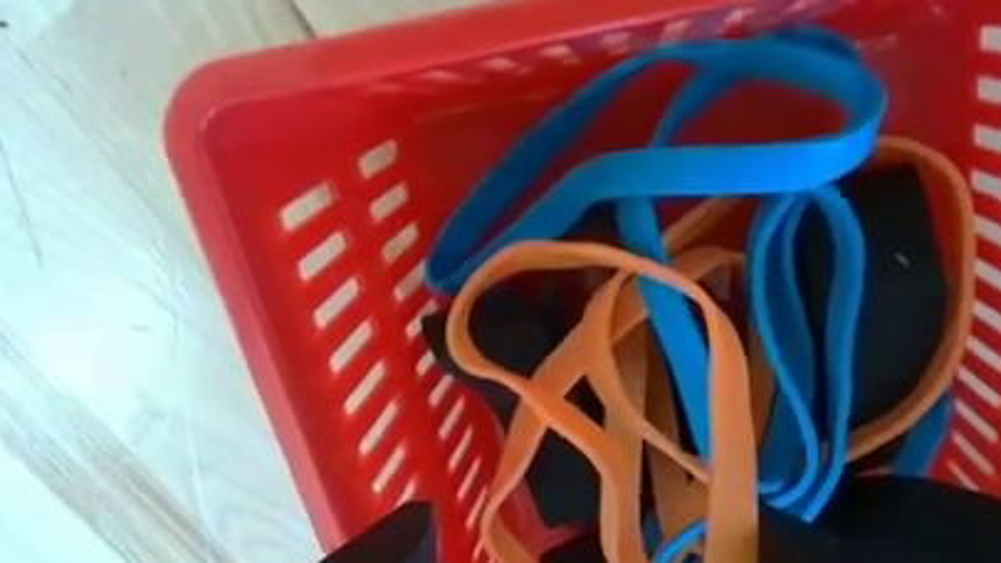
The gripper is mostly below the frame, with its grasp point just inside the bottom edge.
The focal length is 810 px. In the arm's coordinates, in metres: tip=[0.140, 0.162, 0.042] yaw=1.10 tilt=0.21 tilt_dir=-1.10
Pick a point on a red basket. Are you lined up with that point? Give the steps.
Red basket: pixel (290, 233)
Spot straight below the gripper: (604, 453)
Offset right in the image ≈ -0.042 m
Offset up in the image ≈ 0.038 m
Image right, in the arm's axes = (cos(yaw), sin(yaw)) = (cos(1.10), sin(1.10)) = (0.454, 0.891)
Image up, in the arm's axes = (-sin(yaw), cos(yaw)) = (-0.891, 0.454)
Move = offset right · image right + offset up · image up = -0.042 · (0.454, 0.891) + 0.038 · (-0.891, 0.454) = (-0.053, -0.020) m
Goal = tip + move = (0.140, 0.162) + (-0.053, -0.020) = (0.087, 0.142) m
Distance to move = √((-0.053)² + (-0.020)²) = 0.057 m
Lined up (within 0.02 m)? 0.057 ≥ 0.02, so no
